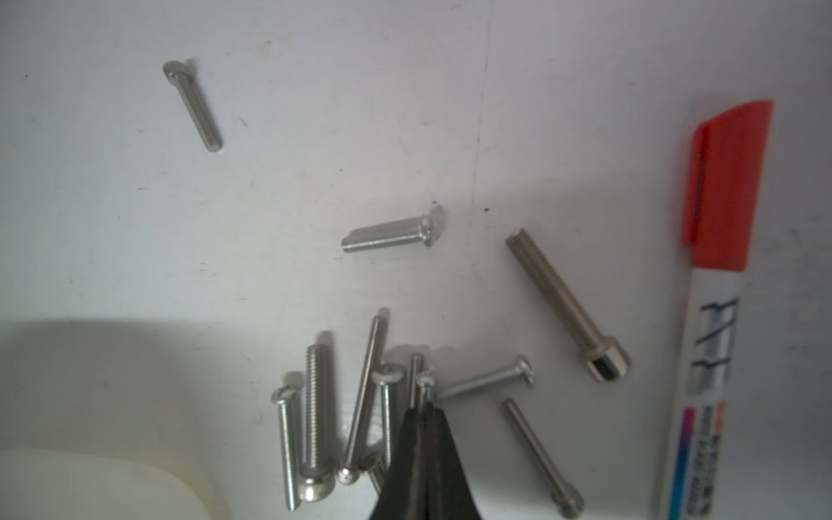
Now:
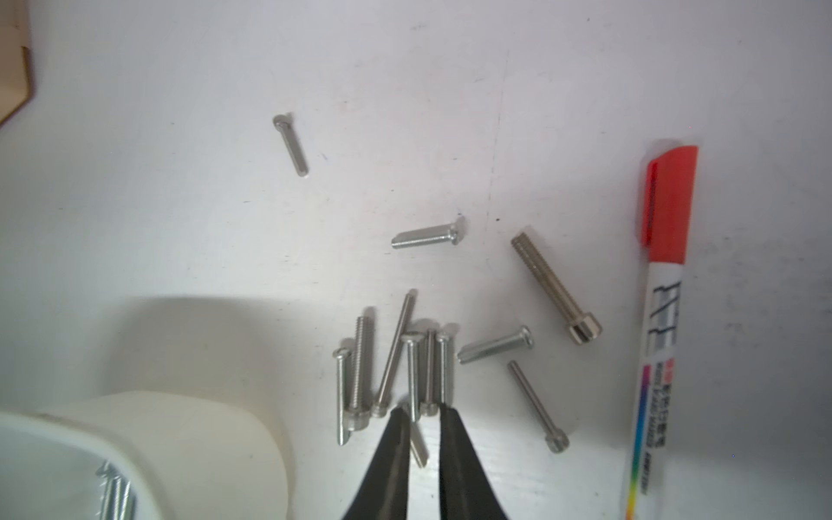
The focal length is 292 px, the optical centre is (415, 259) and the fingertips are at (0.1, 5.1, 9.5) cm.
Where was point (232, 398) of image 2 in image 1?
[146, 451]
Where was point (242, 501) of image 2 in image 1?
out of view
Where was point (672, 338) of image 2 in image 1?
[725, 373]
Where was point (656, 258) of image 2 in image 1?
[704, 263]
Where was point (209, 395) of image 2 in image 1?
[116, 448]
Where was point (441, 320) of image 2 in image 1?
[414, 344]
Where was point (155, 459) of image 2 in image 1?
out of view
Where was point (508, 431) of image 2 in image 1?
[505, 488]
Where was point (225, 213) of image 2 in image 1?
[112, 205]
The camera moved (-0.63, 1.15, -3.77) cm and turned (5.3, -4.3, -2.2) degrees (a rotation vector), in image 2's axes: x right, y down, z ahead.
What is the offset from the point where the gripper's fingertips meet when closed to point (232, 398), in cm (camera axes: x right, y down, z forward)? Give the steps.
Same point in image 1: (146, 451)
Lens distortion: small
Without the rotation = (146, 451) rotated by (-5.3, 4.3, 2.2) degrees = (161, 467)
Disparity in x = 161 − 232 = -71 px
Pixels from centre = 161 − 415 = -254 px
Depth = (focal length × move right − pixels from centre × move ahead) / disparity = (292 × (-0.63) − (-254) × (-3.77)) / (-71) = (-183.96 − 957.58) / (-71) = -1141.54 / (-71) = 16.1 cm
Right of the camera ≈ -10.2 cm
Down from the camera ≈ 7.2 cm
From the fingertips = (right, down, depth) − fingertips = (-10.2, 7.2, 16.1) − (0.1, 5.1, 9.5) = (-10.3, 2.1, 6.6) cm
Would closing now pinch that exact spot? no
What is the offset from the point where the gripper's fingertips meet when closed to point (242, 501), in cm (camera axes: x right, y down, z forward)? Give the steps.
Same point in image 1: out of view, so can't triangulate
Depth by eye ≈ 11.9 cm
Right of the camera ≈ -7.1 cm
Down from the camera ≈ 9.2 cm
From the fingertips = (right, down, depth) − fingertips = (-7.1, 9.2, 11.9) − (0.1, 5.1, 9.5) = (-7.2, 4.1, 2.4) cm
Would closing now pinch that exact spot? no
